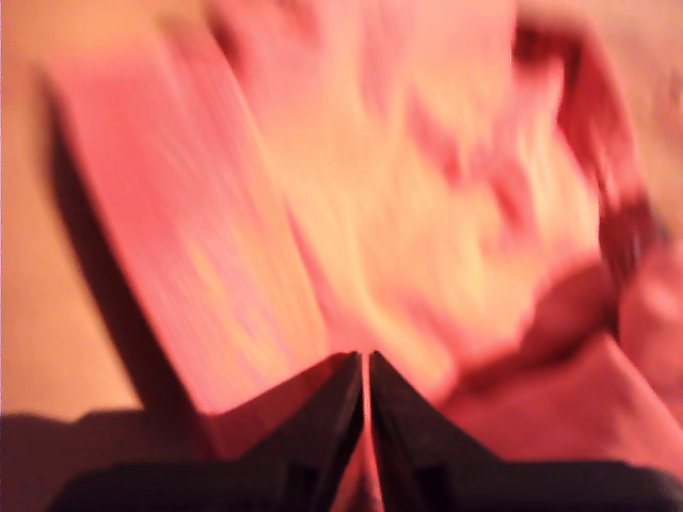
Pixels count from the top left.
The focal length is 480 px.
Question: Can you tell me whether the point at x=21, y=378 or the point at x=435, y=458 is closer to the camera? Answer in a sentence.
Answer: The point at x=435, y=458 sits closer.

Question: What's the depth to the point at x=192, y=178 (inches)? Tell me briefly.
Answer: 5.2 inches from the camera.

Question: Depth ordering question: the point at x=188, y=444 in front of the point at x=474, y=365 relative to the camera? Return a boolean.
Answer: True

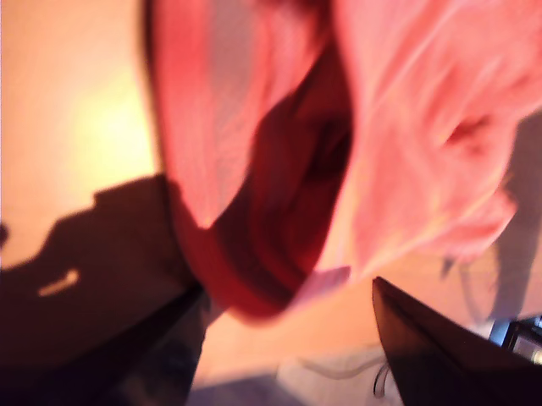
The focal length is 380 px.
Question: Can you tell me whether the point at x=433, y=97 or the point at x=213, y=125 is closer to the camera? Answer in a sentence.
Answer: The point at x=213, y=125 sits closer.

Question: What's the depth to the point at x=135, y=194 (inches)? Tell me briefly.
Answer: 4.6 inches from the camera.

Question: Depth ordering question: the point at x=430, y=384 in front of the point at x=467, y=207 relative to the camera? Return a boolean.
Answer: True

